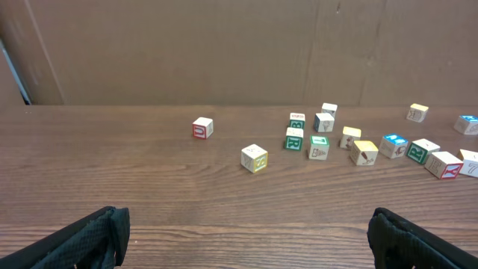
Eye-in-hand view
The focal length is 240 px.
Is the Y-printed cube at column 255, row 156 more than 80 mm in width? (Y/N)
N
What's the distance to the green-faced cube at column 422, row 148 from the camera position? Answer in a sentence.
The camera sees the green-faced cube at column 422, row 148 at a depth of 402 mm.
